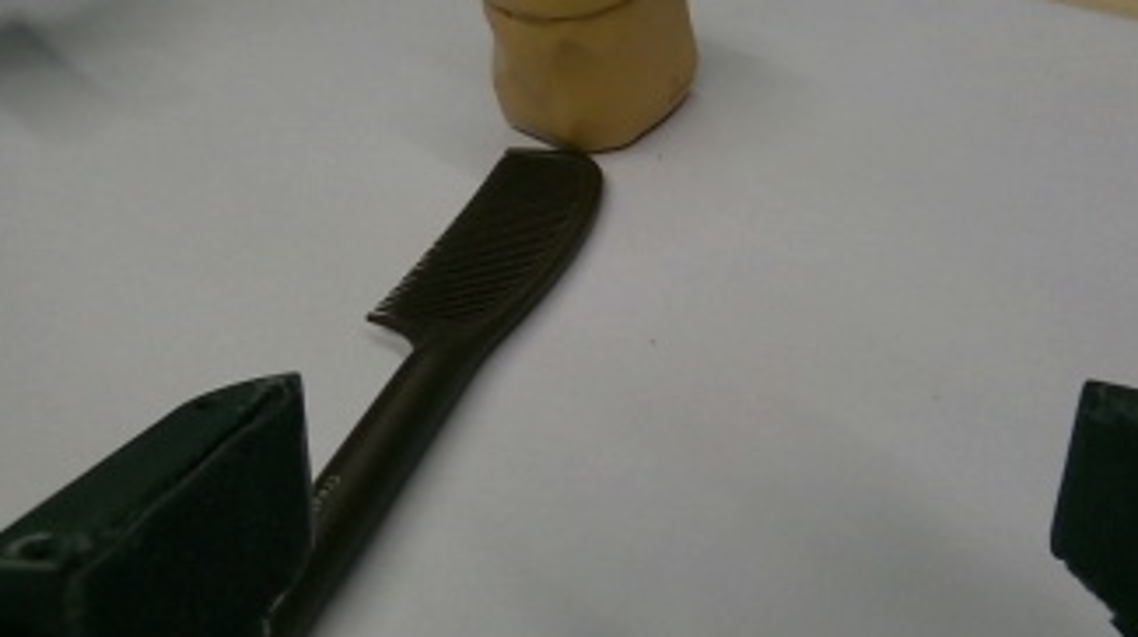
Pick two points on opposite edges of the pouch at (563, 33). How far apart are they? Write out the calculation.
Real size: about 7.5 cm
Opposite edges: (494, 45), (688, 13)
Size in pixels = sqrt((688 - 494)^2 + (45 - 13)^2) = 197 px
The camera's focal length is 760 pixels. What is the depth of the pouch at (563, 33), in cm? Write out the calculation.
Distance from the camera = focal length * real size / size in pixels = 760 * 7.5 / 197 = 28.9 cm
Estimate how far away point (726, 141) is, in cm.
30.5
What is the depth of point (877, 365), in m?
0.221
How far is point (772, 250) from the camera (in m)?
0.259
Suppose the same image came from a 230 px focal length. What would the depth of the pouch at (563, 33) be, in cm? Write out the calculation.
Distance from the camera = focal length * real size / size in pixels = 230 * 7.5 / 197 = 8.8 cm
